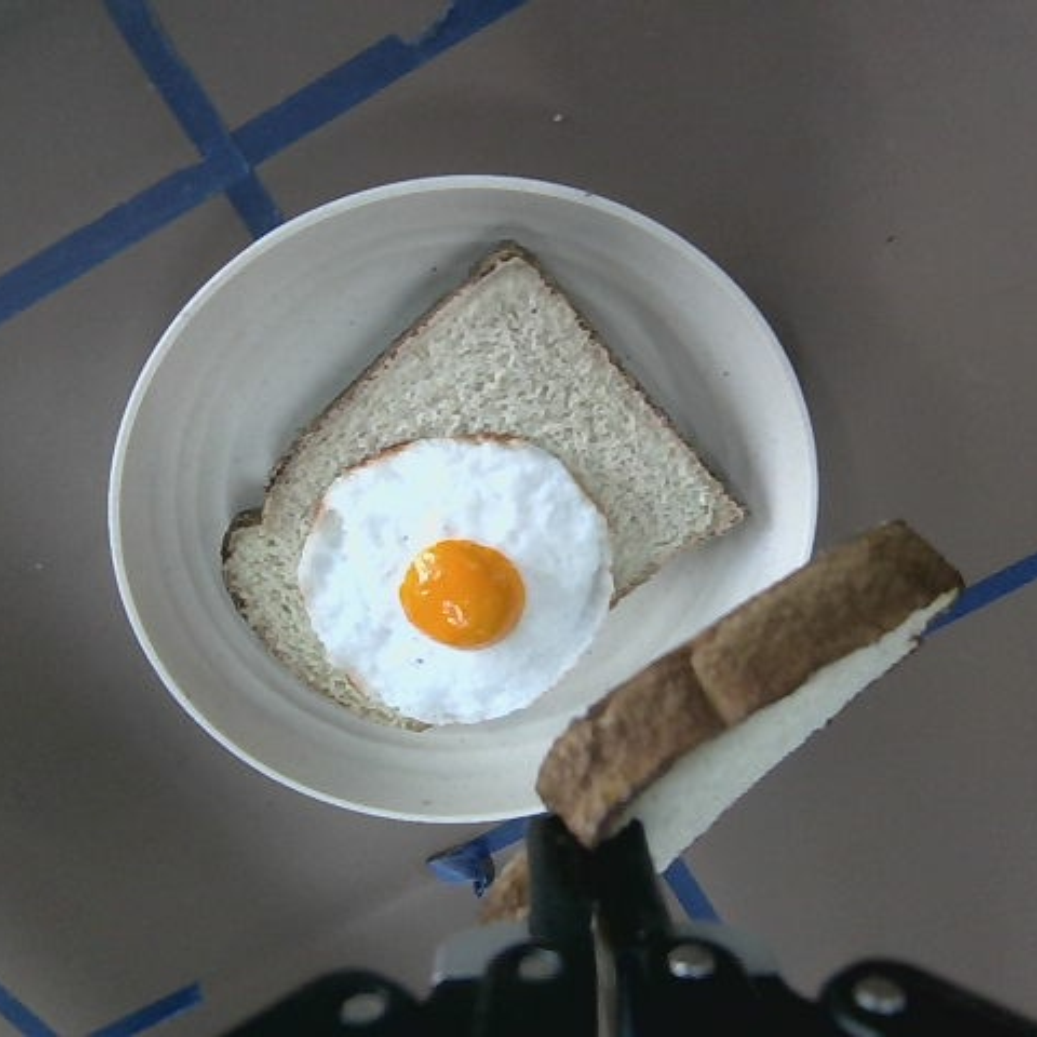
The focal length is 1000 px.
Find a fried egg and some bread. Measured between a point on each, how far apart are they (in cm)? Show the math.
Fried egg: at (461, 593), depth ≈ 28.2 cm
Bread: at (765, 692), depth ≈ 15.3 cm
Offset across the image ≈ 5.3 cm
Depth offset = 28.2 − 15.3 = 12.9 cm
Straight-line distance = √(offset across the image² + depth offset²) = √(5.3² + 12.9²) = 13.9 cm
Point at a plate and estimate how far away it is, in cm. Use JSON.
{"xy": [195, 435], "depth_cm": 27.2}
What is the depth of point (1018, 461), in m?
0.324
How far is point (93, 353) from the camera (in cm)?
27.7
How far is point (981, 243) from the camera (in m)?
0.293
